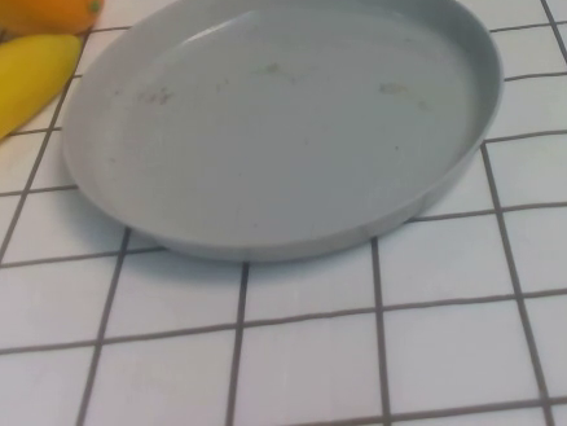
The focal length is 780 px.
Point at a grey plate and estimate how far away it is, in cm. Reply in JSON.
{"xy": [285, 114], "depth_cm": 35.6}
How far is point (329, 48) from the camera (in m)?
0.390
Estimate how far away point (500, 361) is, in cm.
25.9
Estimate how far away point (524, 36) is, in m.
0.389
